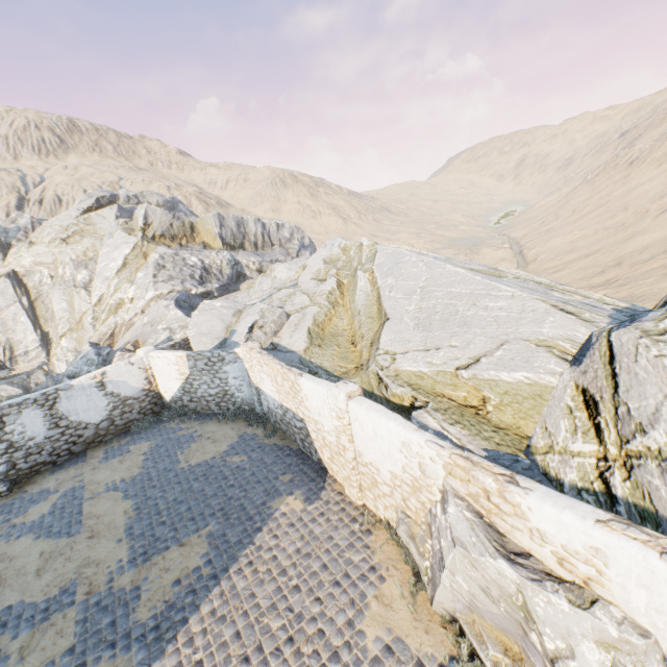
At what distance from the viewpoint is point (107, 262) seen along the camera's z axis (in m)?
31.5

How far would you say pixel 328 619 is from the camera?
630cm

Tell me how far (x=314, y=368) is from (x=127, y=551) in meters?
7.55

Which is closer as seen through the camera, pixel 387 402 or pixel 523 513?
pixel 523 513

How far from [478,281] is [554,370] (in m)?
4.69

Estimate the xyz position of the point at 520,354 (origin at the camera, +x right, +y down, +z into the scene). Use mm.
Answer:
(4601, 526, 8203)

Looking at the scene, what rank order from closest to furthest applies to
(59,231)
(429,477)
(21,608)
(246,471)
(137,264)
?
(429,477), (21,608), (246,471), (137,264), (59,231)

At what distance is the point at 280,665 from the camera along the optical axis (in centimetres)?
574

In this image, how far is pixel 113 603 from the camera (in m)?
7.30

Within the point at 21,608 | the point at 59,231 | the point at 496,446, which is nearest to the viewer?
the point at 496,446

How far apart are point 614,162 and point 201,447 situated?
83210mm

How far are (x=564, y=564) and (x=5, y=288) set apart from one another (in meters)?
49.4

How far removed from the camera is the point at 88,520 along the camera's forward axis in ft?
32.6

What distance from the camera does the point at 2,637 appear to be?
6996 millimetres

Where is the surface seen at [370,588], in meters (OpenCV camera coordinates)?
(0.75, 5.13, 6.72)

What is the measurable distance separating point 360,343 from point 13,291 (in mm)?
41418

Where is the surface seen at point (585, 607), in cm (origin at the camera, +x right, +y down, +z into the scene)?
(314, 341, 416)

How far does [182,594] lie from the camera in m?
7.24

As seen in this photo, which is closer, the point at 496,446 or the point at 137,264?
the point at 496,446

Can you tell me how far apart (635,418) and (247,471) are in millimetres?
9938

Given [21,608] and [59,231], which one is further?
[59,231]

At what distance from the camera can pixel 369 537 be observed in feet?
25.7

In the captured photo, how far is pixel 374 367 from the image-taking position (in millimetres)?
10477
